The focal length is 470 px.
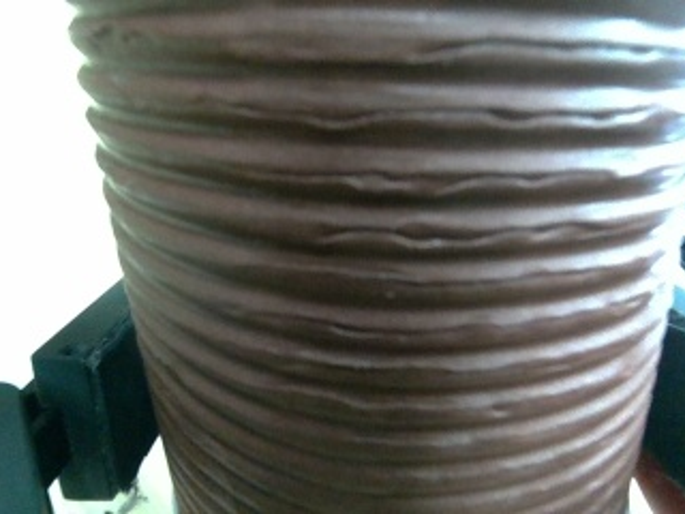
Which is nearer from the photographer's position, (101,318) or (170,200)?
(170,200)

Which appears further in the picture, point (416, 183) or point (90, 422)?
point (90, 422)

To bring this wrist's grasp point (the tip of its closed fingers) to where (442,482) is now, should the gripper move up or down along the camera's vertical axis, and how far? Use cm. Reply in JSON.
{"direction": "down", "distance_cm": 1.8}

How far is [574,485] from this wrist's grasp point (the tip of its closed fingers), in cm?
6.4

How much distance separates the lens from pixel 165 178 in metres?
0.046

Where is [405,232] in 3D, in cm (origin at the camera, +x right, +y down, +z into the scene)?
(0.6, -0.2, 4.1)

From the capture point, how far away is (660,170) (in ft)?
0.150

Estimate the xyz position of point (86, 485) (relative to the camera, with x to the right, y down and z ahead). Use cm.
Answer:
(-3.9, 3.5, 7.0)

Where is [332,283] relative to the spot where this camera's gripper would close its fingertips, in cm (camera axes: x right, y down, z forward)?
(-1.0, -0.4, -7.0)

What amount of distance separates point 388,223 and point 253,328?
17 millimetres

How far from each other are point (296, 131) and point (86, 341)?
4.7cm

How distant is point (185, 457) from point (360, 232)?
0.040m

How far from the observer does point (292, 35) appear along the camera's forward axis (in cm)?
3.6

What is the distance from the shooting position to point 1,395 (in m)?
0.062

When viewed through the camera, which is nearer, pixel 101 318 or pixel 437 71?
pixel 437 71

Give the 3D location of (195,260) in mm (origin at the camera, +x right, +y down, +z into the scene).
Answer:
(-15, 0, 46)

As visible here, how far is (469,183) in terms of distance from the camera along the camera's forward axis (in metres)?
0.040

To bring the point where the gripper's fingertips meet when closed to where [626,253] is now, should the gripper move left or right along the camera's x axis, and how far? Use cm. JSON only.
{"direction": "right", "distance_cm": 1.9}

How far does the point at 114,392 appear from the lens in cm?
6.6

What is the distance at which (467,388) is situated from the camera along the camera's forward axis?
0.046 m

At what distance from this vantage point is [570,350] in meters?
0.048

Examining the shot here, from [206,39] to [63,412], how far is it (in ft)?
0.183

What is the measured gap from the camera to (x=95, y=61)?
0.047 m
